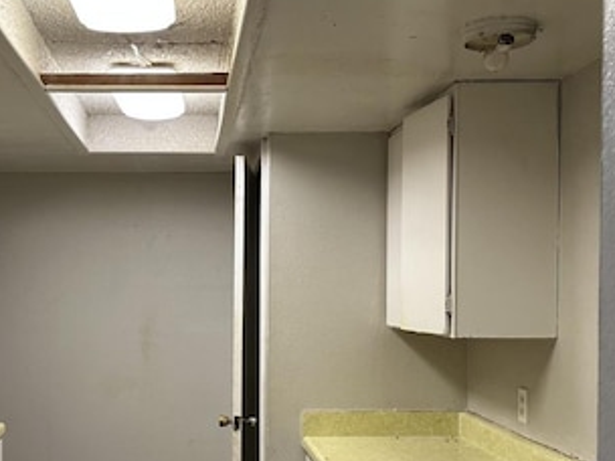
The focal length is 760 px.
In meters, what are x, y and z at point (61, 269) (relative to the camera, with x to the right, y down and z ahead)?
(-1.34, 0.21, 4.02)

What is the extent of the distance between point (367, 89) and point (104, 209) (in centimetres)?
203

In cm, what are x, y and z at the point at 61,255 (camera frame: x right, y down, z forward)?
(-134, 13, 403)

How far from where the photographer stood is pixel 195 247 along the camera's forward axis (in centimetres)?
415

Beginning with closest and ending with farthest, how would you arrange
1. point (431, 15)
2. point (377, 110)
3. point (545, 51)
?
point (431, 15), point (545, 51), point (377, 110)

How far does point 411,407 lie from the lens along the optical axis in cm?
314

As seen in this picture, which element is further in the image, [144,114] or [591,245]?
[144,114]

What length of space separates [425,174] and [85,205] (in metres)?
2.08

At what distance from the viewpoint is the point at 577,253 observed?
2.43 m

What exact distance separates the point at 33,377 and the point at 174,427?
0.83 meters

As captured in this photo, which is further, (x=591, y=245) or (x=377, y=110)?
(x=377, y=110)

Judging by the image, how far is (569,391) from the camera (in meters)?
2.40

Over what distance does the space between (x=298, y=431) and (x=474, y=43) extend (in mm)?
1654

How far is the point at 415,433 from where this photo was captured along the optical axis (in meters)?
3.12

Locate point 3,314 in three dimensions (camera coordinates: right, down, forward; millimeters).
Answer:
(-1660, 450, 3937)

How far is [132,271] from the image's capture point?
4092 mm

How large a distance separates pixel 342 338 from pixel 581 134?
1.17 meters

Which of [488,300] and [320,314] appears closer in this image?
[488,300]

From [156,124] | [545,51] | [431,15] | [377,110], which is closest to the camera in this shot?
[431,15]

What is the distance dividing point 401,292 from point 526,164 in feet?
2.10

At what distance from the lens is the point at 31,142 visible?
3216 millimetres

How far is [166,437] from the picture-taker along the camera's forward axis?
13.3 ft

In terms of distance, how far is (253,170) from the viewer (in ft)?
12.2
